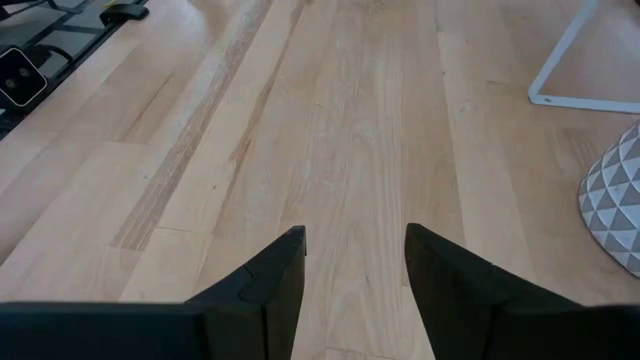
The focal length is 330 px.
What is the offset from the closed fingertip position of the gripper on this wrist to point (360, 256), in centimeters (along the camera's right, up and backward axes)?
(1.8, -3.5, -12.5)

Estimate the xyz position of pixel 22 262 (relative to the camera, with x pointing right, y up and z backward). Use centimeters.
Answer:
(-21.2, -5.7, -22.9)

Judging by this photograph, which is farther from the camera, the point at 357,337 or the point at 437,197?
the point at 437,197

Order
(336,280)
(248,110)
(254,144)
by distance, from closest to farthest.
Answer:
(336,280)
(254,144)
(248,110)

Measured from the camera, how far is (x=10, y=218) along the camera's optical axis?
0.251 meters

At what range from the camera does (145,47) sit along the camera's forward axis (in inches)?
15.83

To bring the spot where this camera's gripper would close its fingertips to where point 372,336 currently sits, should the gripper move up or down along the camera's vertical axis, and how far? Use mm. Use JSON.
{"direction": "down", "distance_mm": 78}

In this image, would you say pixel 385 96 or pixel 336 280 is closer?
pixel 336 280

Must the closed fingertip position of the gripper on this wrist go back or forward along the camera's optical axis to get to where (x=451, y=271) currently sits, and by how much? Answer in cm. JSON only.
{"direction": "back", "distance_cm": 3.5}

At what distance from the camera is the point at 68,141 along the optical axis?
303 millimetres

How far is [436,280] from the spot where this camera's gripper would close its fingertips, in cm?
3.4

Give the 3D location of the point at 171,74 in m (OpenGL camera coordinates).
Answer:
(-0.171, 0.122, -0.368)

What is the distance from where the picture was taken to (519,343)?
53 mm

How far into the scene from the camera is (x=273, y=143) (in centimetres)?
30.3

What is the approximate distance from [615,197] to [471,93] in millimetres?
172

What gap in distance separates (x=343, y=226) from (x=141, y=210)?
0.161m

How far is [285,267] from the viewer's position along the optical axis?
74 mm

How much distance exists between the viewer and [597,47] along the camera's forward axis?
410 mm

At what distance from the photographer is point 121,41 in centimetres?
41.0

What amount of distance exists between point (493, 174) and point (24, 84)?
45.1 centimetres

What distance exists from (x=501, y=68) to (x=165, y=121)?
14.86 inches

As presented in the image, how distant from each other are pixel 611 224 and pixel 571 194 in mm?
49

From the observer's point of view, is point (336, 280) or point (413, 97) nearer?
point (336, 280)

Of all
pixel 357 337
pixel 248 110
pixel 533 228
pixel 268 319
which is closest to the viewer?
pixel 268 319

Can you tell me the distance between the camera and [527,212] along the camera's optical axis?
0.847 feet

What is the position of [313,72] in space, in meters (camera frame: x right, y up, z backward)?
(-0.009, 0.125, -0.371)

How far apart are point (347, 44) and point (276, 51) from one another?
0.090 meters
